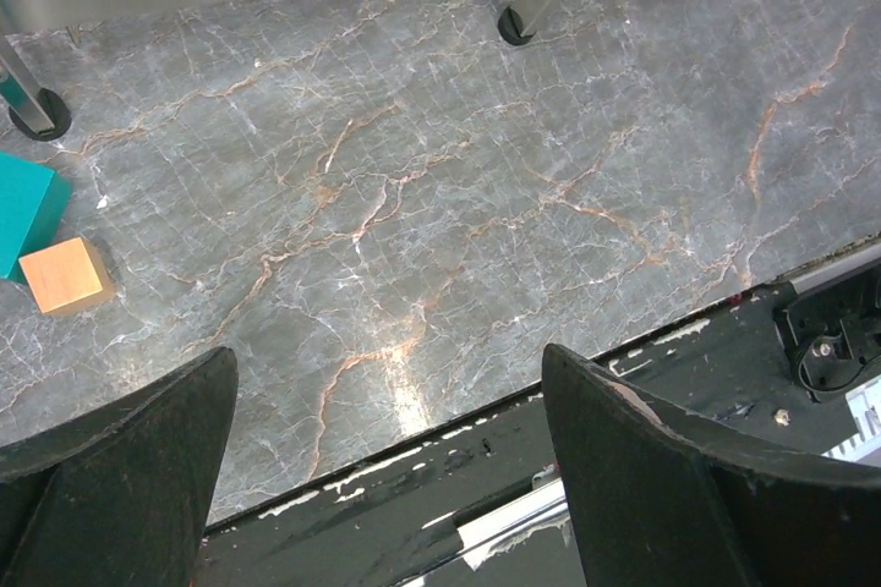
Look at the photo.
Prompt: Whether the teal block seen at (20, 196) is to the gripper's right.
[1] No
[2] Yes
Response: [1] No

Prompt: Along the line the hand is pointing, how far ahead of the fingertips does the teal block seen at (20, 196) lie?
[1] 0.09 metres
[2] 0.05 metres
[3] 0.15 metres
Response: [1] 0.09 metres

